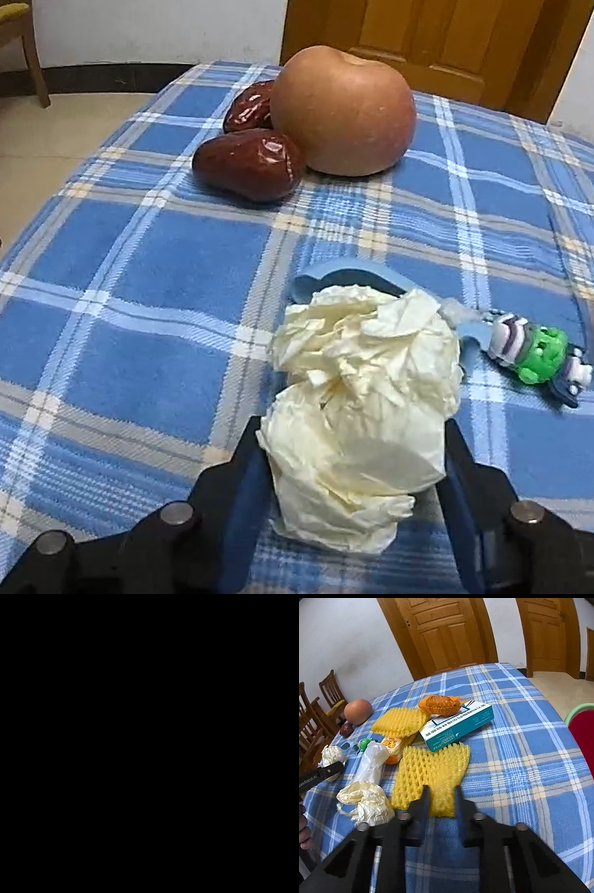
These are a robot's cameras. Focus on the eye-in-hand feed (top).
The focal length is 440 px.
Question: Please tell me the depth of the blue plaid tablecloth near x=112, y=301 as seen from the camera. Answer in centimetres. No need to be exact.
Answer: 15

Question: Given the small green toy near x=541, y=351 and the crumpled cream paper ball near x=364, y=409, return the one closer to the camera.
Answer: crumpled cream paper ball

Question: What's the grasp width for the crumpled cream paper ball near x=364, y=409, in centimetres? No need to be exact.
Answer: 4

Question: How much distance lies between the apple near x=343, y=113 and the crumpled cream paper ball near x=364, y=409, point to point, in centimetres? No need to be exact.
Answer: 15

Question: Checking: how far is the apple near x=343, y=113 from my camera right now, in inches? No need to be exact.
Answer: 7

